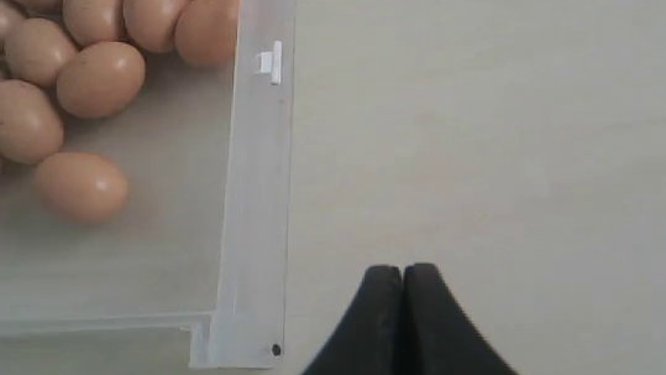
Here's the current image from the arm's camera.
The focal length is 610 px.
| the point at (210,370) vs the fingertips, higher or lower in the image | Lower. |
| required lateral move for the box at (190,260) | Left. |
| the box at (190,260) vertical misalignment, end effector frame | 125 mm down. |
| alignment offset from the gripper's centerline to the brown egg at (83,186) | 177 mm left, 74 mm down. |
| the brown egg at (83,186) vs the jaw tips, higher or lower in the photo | Higher. |
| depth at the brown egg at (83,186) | 353 mm. |
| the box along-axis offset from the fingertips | 225 mm. |
